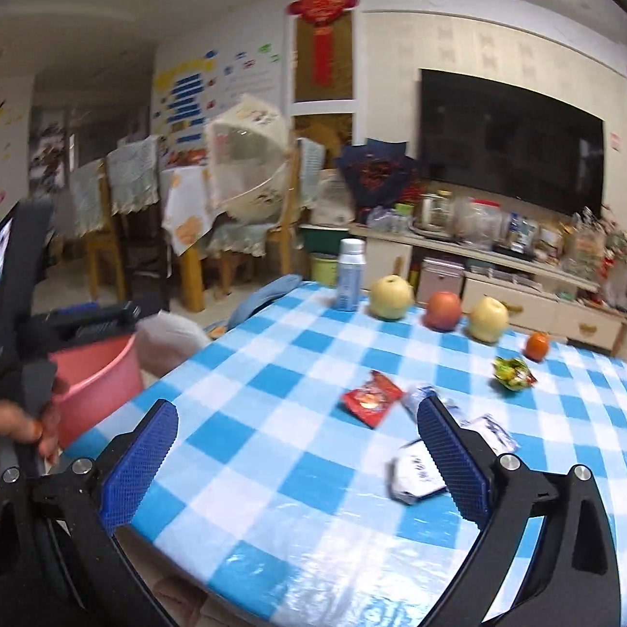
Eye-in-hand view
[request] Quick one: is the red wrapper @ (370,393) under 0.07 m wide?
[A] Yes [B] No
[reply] [A] Yes
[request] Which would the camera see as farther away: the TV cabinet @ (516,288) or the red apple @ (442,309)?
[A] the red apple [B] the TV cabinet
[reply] [B] the TV cabinet
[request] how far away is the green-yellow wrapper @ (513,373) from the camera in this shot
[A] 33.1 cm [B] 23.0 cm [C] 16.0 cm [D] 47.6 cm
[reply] [A] 33.1 cm
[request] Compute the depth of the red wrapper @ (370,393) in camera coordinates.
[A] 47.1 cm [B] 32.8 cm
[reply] [B] 32.8 cm
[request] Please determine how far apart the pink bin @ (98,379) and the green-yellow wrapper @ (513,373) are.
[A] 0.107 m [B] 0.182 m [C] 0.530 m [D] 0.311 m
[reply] [C] 0.530 m
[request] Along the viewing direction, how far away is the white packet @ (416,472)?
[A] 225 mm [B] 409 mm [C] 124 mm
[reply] [A] 225 mm
